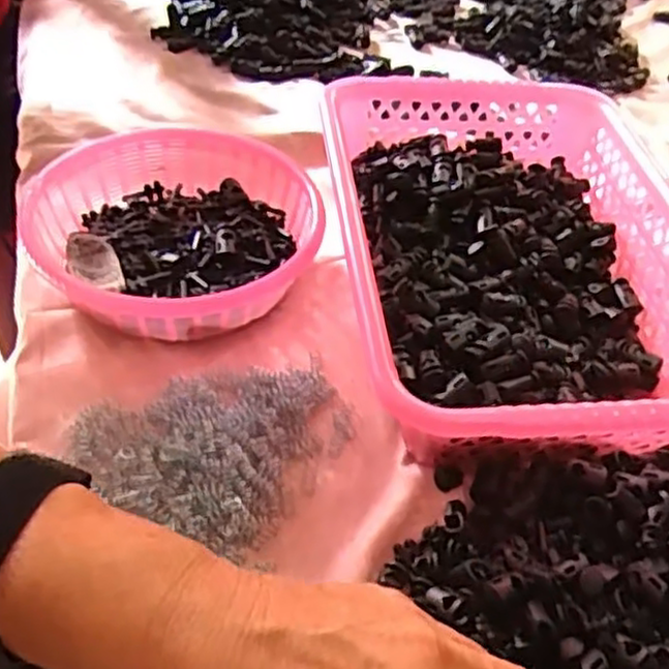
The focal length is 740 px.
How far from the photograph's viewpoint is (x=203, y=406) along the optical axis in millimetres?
395

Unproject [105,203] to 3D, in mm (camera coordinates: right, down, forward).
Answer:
(-147, -86, 491)

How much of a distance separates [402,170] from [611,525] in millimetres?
258

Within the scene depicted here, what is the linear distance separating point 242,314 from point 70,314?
0.102m

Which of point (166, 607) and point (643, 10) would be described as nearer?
point (166, 607)

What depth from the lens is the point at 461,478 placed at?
37.8 centimetres

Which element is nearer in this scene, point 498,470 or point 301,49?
point 498,470

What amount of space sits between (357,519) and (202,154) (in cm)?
27.6

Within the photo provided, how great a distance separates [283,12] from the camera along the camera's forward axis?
0.691 meters

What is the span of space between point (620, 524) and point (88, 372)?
0.945 feet

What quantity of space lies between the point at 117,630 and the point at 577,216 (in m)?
0.397

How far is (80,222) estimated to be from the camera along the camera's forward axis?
0.491 m

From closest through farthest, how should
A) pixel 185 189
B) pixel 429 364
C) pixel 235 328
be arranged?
pixel 429 364, pixel 235 328, pixel 185 189

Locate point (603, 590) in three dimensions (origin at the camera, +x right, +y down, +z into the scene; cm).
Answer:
(11.9, 11.3, 32.4)

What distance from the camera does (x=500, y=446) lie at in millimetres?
365

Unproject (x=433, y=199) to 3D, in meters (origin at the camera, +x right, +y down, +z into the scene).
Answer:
(0.065, -0.088, 0.475)

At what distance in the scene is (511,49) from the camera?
719 millimetres

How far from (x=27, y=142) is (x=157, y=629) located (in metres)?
0.438

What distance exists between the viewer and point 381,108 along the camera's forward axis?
528 mm

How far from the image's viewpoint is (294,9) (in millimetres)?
700

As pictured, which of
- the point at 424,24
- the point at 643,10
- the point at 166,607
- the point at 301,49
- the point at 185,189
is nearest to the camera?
the point at 166,607

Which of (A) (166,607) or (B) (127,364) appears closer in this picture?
(A) (166,607)

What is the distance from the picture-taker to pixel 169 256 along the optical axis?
1.520 feet
